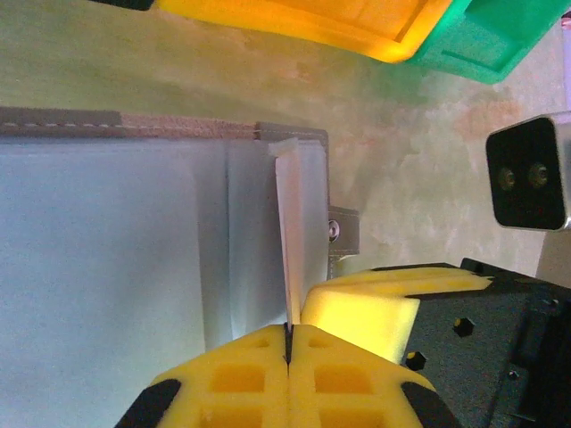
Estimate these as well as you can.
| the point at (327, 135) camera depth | 171 millimeters |
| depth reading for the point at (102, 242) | 95 millimeters |
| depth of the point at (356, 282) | 130 millimeters |
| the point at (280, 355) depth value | 72 millimeters |
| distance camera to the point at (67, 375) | 91 millimeters |
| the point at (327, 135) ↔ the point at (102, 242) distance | 113 millimeters |
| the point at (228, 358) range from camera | 71 millimeters |
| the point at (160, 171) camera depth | 104 millimeters |
